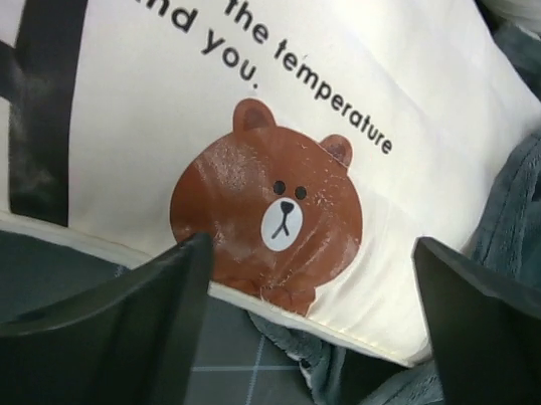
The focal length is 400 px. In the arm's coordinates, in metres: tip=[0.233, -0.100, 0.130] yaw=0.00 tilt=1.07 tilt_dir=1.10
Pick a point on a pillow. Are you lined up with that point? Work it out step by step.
Pillow: at (298, 107)
Spot straight below the gripper: (264, 237)
Error right in the picture ~ 0.013 m
Error up in the picture ~ 0.060 m
Picture right, in the arm's axes = (cos(yaw), sin(yaw)) = (cos(0.00), sin(0.00)) = (1.000, 0.000)
Picture up, in the arm's axes = (-sin(yaw), cos(yaw)) = (0.000, 1.000)
Move = error right * picture right + error up * picture up = 0.013 * (1.000, 0.000) + 0.060 * (0.000, 1.000) = (0.013, 0.060) m
Goal = tip + move = (0.233, -0.100) + (0.013, 0.060) = (0.246, -0.040) m
Distance to move = sqrt(0.013**2 + 0.060**2) = 0.061 m
Lined up (within 0.02 m)? 0.061 >= 0.02, so no
